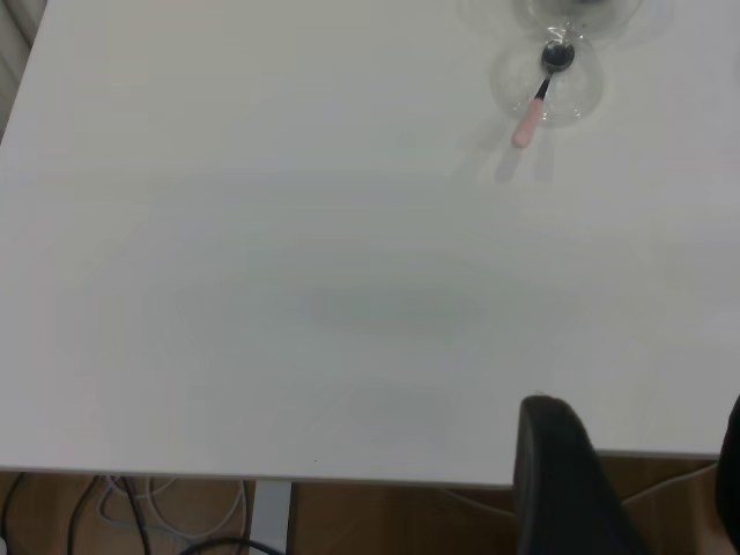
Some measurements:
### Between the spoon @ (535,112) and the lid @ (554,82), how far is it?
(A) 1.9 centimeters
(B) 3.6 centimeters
B

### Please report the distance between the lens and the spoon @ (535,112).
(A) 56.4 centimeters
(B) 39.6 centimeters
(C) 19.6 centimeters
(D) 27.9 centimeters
A

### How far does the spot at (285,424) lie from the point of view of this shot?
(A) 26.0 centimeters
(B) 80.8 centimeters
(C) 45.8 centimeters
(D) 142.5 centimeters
C

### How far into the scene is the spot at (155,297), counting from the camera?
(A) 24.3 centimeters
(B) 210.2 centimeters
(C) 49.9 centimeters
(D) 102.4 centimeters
C

